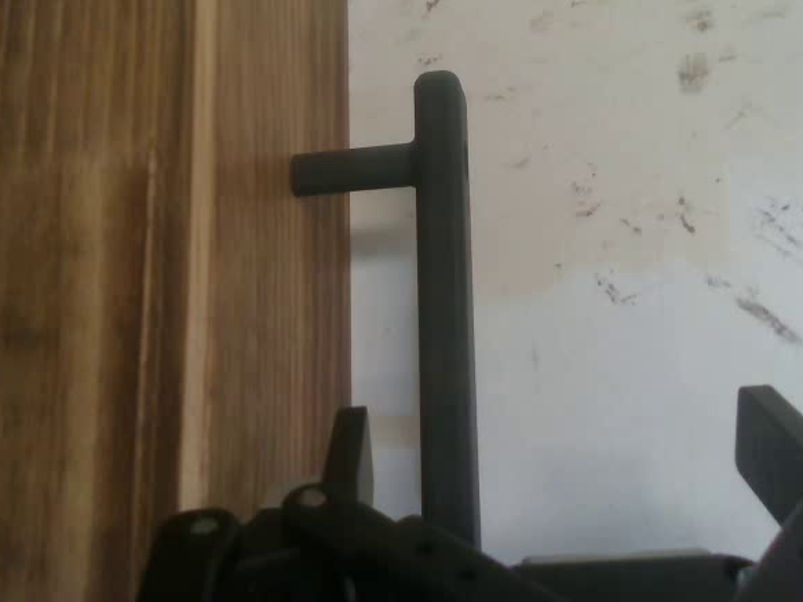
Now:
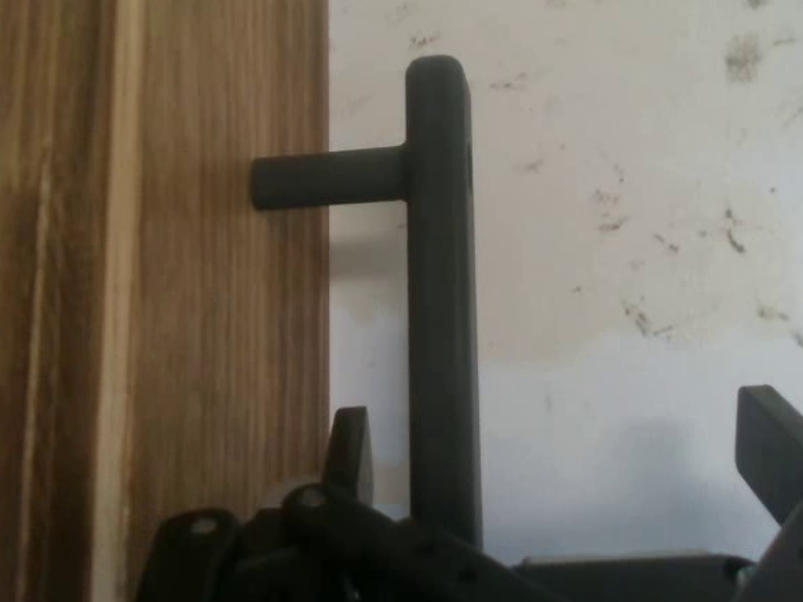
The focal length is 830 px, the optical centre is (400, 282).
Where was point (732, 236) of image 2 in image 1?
[684, 219]
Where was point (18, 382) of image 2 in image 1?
[134, 308]
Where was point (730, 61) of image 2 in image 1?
[682, 75]
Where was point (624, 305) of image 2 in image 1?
[597, 277]
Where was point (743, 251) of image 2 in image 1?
[693, 231]
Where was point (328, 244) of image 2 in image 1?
[349, 225]
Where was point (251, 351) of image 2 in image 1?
[291, 309]
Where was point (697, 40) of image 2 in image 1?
[656, 58]
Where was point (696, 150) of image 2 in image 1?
[655, 149]
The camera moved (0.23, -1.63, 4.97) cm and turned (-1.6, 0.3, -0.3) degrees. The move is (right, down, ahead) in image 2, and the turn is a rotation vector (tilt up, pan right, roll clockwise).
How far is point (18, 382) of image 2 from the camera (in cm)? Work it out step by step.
In image 1: (134, 308)
Lens distortion: small
With the camera's turn undone = (134, 308) rotated by (1.6, -0.3, 0.3) degrees = (129, 283)
Disparity in x = 129 - 18 = 111 px
Pixels from centre = 129 - 400 = -271 px
Depth = (focal length * move right - pixels from centre * move ahead) / disparity = (830 * 0.23 - (-271) * 4.97) / 111 = (190.9 - (-1346.87)) / 111 = 1537.77 / 111 = 13.9 cm
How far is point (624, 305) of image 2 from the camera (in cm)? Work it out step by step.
In image 1: (597, 277)
Lens distortion: small
With the camera's turn undone = (597, 277) rotated by (1.6, -0.3, 0.3) degrees = (593, 255)
Disparity in y = 255 - 305 = -50 px
Pixels from centre = 255 - 282 = -27 px
Depth = (focal length * move down - pixels from centre * move ahead) / disparity = (830 * (-1.63) - (-27) * 4.97) / (-50) = (-1352.9 - (-134.19)) / (-50) = -1218.71 / (-50) = 24.4 cm
